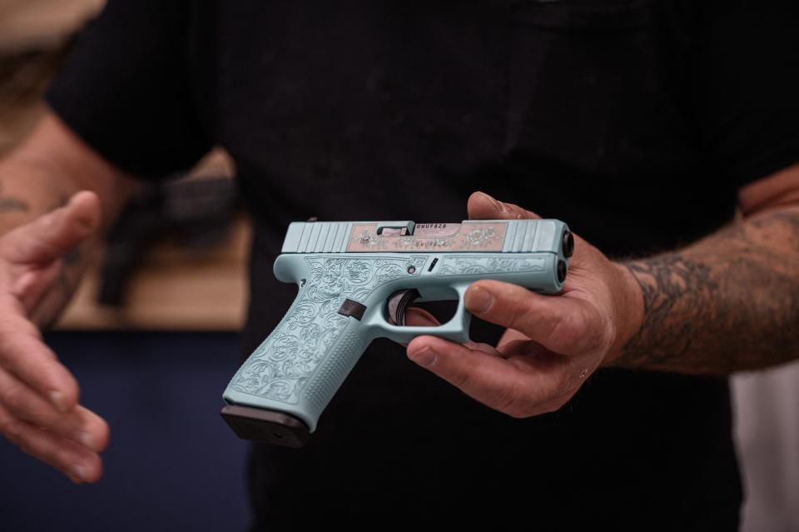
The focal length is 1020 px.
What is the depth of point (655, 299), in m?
0.565
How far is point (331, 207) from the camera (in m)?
0.675
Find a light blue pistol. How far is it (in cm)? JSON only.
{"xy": [374, 305], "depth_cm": 55.5}
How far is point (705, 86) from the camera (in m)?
0.614
